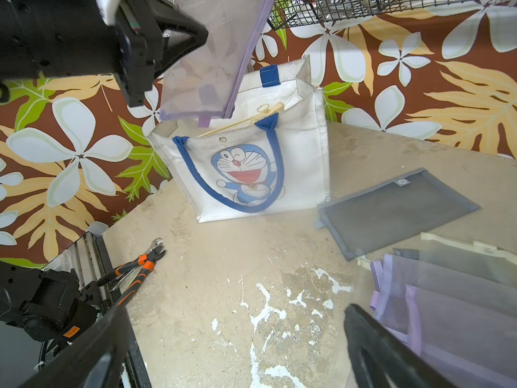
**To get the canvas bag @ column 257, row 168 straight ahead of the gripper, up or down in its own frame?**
It's down.

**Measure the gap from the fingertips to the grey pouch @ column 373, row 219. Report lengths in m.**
roughly 0.404 meters

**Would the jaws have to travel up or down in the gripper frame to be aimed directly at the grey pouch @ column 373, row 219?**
Shift down.

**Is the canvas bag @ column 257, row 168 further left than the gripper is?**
No.

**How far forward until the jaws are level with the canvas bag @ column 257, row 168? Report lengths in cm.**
About 32.4 centimeters along the axis.

